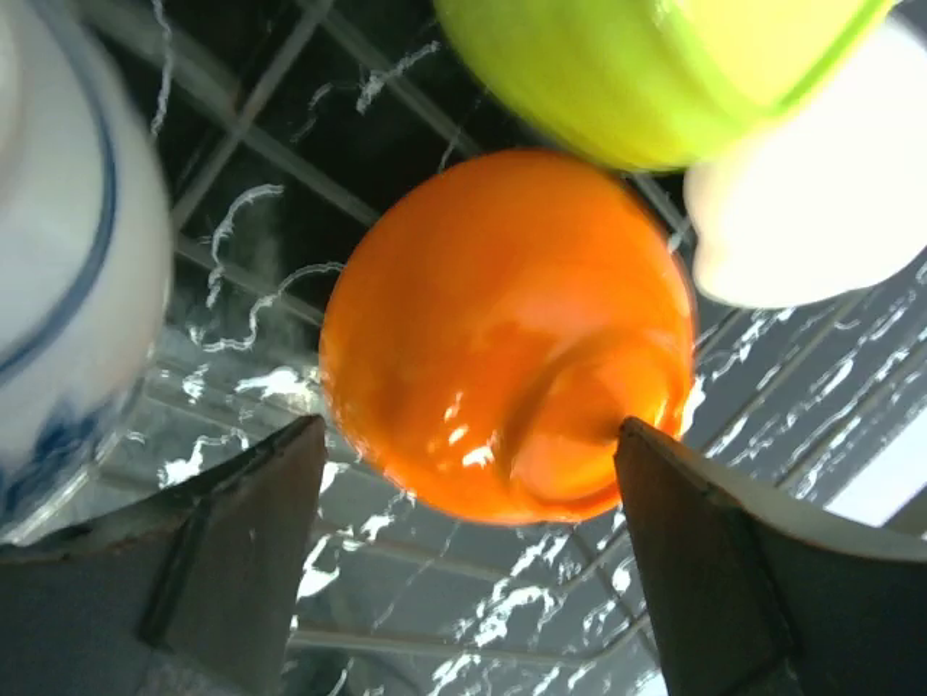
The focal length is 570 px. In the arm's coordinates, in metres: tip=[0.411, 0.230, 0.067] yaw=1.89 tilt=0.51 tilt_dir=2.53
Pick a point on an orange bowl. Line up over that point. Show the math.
Orange bowl: at (507, 364)
Where the gripper would land: (462, 428)
Gap right in the picture ≈ 0.008 m
Gap up in the picture ≈ 0.024 m
Picture right, in the arm's axes = (cos(yaw), sin(yaw)) = (cos(1.89), sin(1.89)) = (-0.314, 0.949)
Picture up, in the arm's axes = (-sin(yaw), cos(yaw)) = (-0.949, -0.314)
Move = gap right × picture right + gap up × picture up = 0.008 × (-0.314, 0.949) + 0.024 × (-0.949, -0.314) = (-0.025, 0.000) m
Target = tip + move = (0.411, 0.230) + (-0.025, 0.000) = (0.386, 0.230) m
Length of the move = √((-0.025)² + 0.000²) = 0.025 m
Lined up already (within 0.02 m)? 0.025 ≥ 0.02, so no
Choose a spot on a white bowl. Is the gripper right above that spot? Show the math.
White bowl: at (811, 203)
Where the gripper would land: (462, 428)
Gap right in the picture ≈ 0.107 m
Gap up in the picture ≈ 0.046 m
Picture right, in the arm's axes = (cos(yaw), sin(yaw)) = (cos(1.89), sin(1.89)) = (-0.314, 0.949)
Picture up, in the arm's axes = (-sin(yaw), cos(yaw)) = (-0.949, -0.314)
Move = gap right × picture right + gap up × picture up = 0.107 × (-0.314, 0.949) + 0.046 × (-0.949, -0.314) = (-0.077, 0.087) m
Target = tip + move = (0.411, 0.230) + (-0.077, 0.087) = (0.334, 0.317) m
Length of the move = √((-0.077)² + 0.087²) = 0.116 m
Lined up (within 0.02 m)? 0.116 ≥ 0.02, so no
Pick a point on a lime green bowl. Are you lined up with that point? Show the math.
Lime green bowl: at (652, 74)
Where the gripper would land: (462, 428)
Gap right in the picture ≈ 0.033 m
Gap up in the picture ≈ 0.084 m
Picture right, in the arm's axes = (cos(yaw), sin(yaw)) = (cos(1.89), sin(1.89)) = (-0.314, 0.949)
Picture up, in the arm's axes = (-sin(yaw), cos(yaw)) = (-0.949, -0.314)
Move = gap right × picture right + gap up × picture up = 0.033 × (-0.314, 0.949) + 0.084 × (-0.949, -0.314) = (-0.090, 0.005) m
Target = tip + move = (0.411, 0.230) + (-0.090, 0.005) = (0.321, 0.235) m
Length of the move = √((-0.090)² + 0.005²) = 0.090 m
Lined up (within 0.02 m)? 0.090 ≥ 0.02, so no
